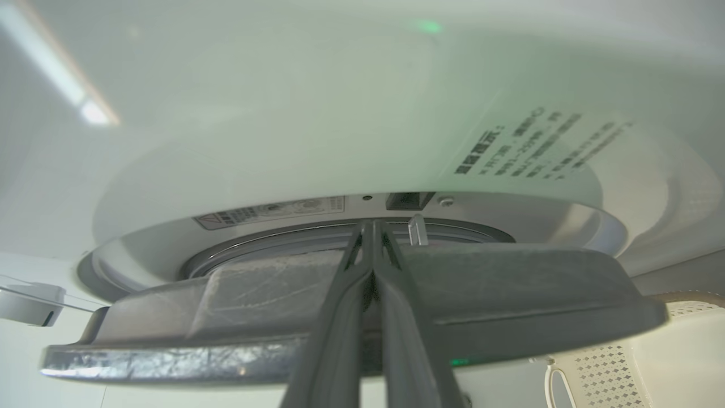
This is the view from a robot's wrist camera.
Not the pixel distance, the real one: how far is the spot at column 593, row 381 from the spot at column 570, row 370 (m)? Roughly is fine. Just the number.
0.04
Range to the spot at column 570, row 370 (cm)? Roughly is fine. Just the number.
40
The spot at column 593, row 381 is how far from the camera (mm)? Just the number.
393
